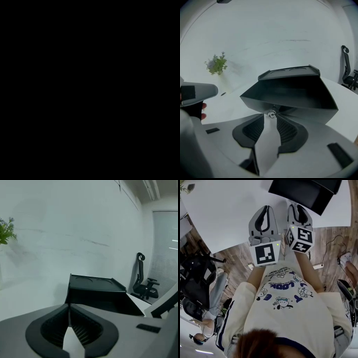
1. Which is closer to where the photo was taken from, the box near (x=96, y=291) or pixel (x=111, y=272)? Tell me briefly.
The box near (x=96, y=291).
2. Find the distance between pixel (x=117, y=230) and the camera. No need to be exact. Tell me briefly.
Its depth is about 90 cm.
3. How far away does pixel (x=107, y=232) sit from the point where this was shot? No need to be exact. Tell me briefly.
Around 77 cm.
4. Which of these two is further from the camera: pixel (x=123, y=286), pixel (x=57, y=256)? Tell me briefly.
Pixel (x=57, y=256), by depth.
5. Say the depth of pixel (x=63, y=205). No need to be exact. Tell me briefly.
Depth: 40 cm.
